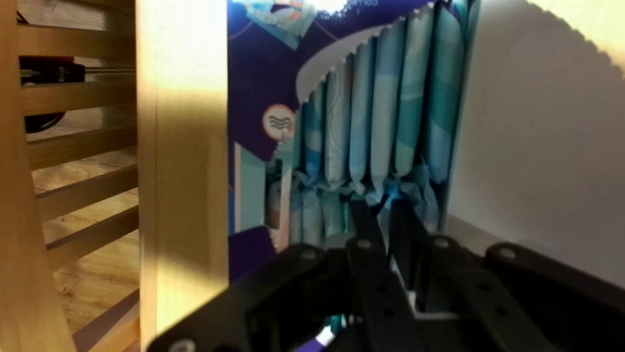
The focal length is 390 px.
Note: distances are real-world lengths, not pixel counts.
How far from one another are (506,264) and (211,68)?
0.26m

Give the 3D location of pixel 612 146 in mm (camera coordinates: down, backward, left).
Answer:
(-10, -133, -99)

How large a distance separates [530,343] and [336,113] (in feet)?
0.35

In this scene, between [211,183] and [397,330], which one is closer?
[397,330]

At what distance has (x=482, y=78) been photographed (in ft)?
0.47

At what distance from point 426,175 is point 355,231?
4.5cm

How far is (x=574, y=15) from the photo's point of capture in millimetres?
249

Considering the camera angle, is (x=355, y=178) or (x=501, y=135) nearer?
(x=501, y=135)

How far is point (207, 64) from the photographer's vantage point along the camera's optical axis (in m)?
0.30

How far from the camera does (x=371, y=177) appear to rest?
0.17m

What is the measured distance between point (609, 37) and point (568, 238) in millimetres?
172

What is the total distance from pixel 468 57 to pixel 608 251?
0.284ft

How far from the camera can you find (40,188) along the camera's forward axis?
344 millimetres

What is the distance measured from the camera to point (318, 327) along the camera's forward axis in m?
0.12

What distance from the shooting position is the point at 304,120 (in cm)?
16.6

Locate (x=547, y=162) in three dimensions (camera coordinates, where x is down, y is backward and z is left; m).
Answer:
(-0.005, -0.143, -0.084)

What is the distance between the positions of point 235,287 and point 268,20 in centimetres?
10.0

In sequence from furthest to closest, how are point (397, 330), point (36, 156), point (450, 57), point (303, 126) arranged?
point (36, 156) → point (303, 126) → point (450, 57) → point (397, 330)

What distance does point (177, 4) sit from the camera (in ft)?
0.97

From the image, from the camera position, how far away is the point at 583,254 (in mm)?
148

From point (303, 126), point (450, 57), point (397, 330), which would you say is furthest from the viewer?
point (303, 126)

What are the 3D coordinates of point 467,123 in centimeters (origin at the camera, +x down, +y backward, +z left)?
(-2.0, -15.0, -5.8)

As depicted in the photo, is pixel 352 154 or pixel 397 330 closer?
pixel 397 330
